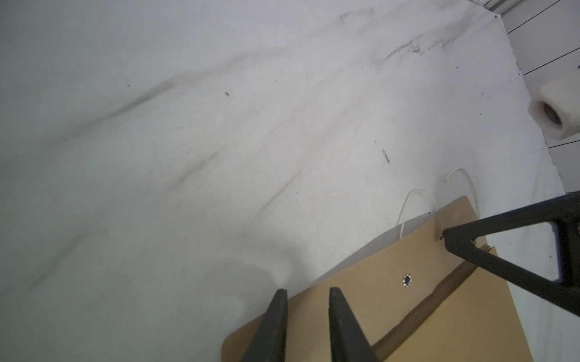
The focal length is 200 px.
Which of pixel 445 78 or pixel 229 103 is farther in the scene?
pixel 445 78

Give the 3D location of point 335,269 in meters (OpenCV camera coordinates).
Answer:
(0.019, 0.045, 0.111)

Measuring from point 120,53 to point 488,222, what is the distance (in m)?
0.217

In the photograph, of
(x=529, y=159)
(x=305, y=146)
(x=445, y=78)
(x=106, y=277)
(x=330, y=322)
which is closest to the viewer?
(x=106, y=277)

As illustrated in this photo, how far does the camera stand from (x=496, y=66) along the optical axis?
0.294m

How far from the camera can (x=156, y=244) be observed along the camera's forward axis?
79 mm

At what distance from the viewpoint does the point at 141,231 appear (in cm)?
7.8

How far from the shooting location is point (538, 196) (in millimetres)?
272

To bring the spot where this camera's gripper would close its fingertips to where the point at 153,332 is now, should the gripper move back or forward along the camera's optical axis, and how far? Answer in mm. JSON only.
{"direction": "back", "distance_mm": 22}

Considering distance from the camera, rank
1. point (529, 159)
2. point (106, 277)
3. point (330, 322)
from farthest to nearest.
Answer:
point (529, 159) > point (330, 322) > point (106, 277)

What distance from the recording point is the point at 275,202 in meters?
0.104

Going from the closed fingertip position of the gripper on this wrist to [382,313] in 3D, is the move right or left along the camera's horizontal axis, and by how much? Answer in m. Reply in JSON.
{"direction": "right", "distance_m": 0.048}

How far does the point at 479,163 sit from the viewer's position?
0.212 m

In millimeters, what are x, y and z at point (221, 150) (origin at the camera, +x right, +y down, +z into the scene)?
(-37, -14, 97)

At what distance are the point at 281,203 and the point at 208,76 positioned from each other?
69 mm

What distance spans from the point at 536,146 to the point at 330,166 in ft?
1.278

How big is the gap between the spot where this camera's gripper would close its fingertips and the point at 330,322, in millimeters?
19

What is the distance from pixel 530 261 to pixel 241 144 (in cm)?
32.8

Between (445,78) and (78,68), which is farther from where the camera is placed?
(445,78)

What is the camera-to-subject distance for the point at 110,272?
72 mm

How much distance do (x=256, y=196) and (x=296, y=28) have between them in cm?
10.8

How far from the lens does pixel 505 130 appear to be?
0.262m

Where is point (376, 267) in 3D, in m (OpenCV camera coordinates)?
(0.046, 0.049, 0.124)

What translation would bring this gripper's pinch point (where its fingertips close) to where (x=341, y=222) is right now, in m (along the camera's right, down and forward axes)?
(0.024, -0.028, 0.024)

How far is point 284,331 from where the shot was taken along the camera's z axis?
83 mm

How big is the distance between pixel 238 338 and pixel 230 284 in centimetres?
2.0

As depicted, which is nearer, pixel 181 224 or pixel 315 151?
pixel 181 224
